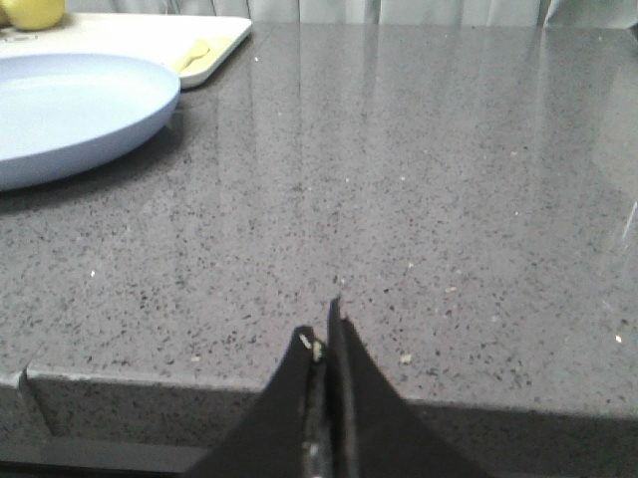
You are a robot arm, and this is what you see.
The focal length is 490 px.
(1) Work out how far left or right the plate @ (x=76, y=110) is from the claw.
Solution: 19.6 centimetres to the left
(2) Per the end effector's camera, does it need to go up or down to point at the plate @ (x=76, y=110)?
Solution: Up
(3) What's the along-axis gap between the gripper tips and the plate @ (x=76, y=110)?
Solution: 30.3 centimetres
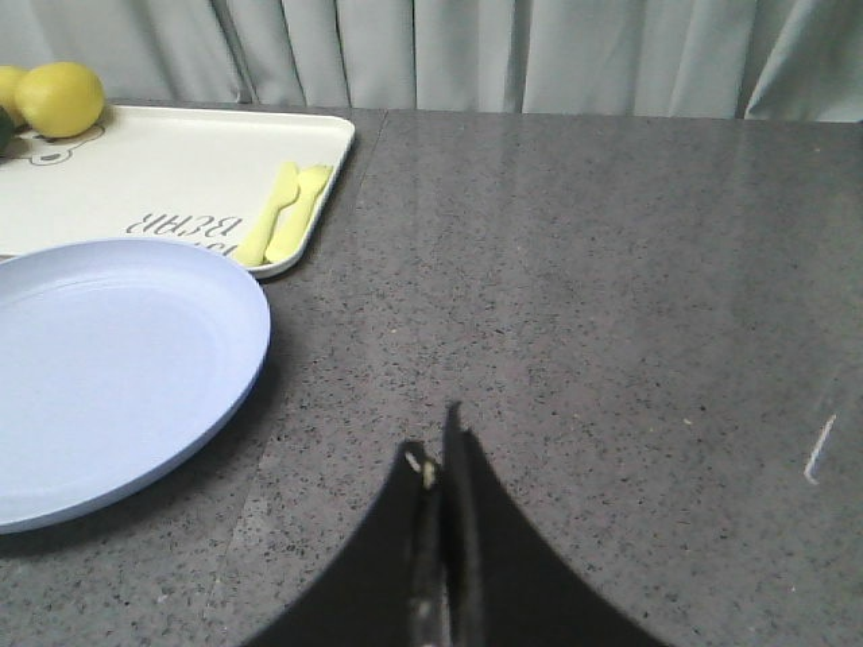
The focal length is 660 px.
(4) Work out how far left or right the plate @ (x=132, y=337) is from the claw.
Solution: 18.9 centimetres to the left
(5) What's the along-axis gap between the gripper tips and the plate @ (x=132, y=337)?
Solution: 28.5 centimetres
